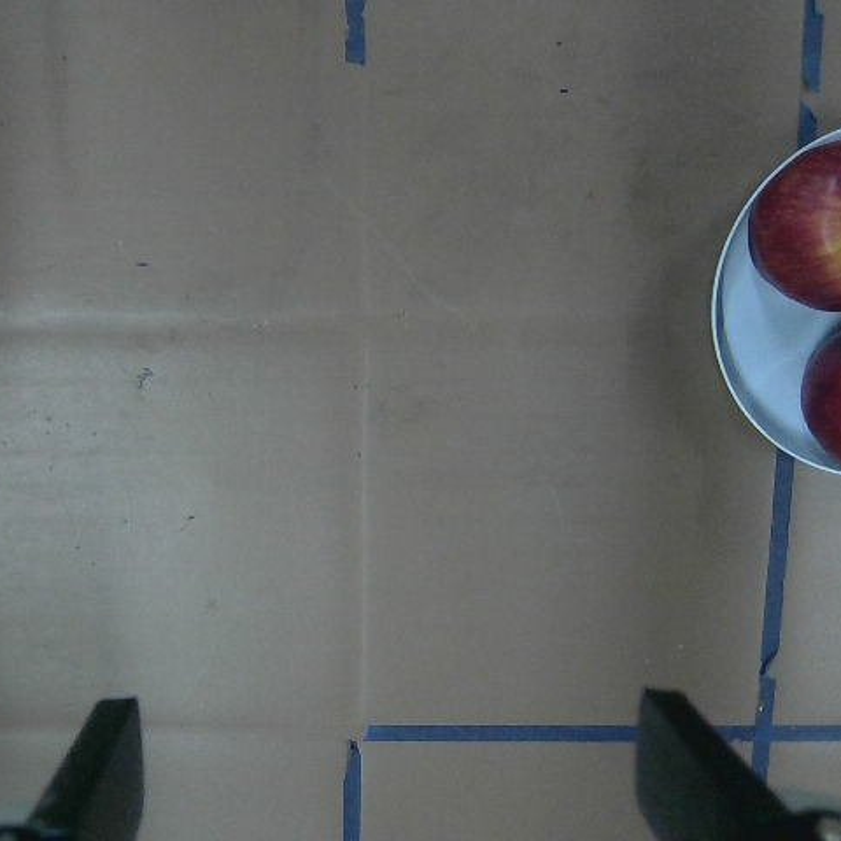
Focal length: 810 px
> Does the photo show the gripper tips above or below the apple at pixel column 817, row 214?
below
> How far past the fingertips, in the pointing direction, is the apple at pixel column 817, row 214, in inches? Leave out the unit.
8.4
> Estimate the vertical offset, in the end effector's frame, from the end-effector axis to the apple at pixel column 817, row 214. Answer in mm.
up by 129
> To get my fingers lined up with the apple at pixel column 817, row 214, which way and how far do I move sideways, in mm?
right by 204
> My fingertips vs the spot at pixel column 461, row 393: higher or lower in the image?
lower
